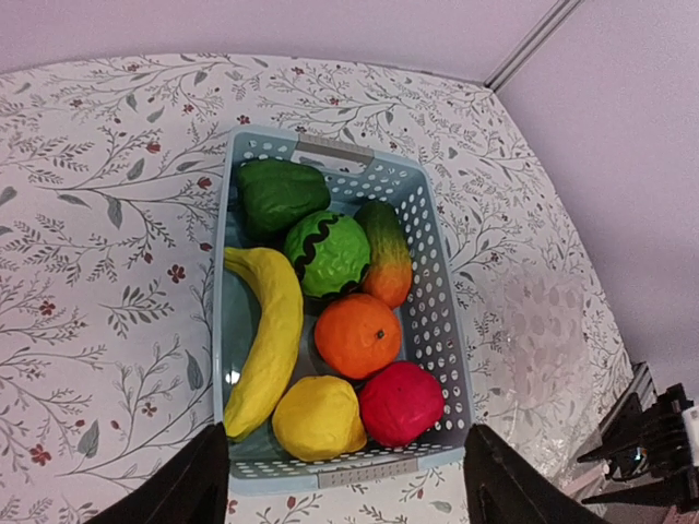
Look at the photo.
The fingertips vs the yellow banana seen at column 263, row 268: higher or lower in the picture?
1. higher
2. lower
2. lower
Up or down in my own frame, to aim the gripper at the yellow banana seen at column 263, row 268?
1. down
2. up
1. down
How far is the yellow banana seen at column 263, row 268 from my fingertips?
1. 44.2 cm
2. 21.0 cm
2. 21.0 cm
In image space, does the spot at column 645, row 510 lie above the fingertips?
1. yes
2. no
2. no
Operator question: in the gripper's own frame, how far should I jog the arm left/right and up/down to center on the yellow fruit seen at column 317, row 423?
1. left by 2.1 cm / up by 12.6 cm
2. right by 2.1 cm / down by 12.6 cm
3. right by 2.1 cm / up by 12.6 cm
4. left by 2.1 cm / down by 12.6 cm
4. left by 2.1 cm / down by 12.6 cm
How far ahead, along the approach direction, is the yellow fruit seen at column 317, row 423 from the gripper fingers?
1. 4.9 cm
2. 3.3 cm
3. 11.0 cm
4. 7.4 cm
3. 11.0 cm
